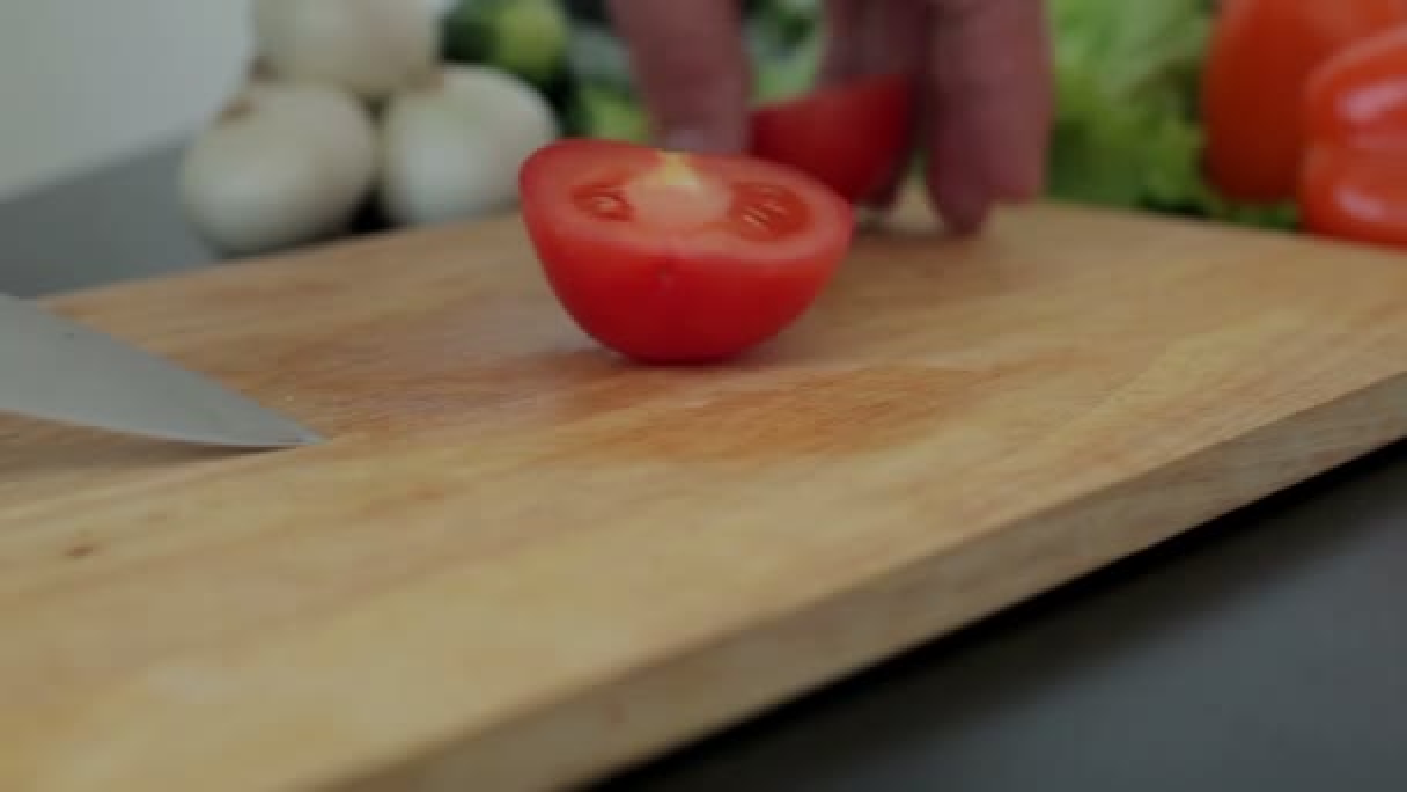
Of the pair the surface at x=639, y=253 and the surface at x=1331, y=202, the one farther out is the surface at x=1331, y=202.
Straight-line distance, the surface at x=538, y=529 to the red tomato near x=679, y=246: 9cm.
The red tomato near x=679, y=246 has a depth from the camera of 48cm.
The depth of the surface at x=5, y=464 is 44cm.
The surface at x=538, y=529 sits 40cm from the camera.
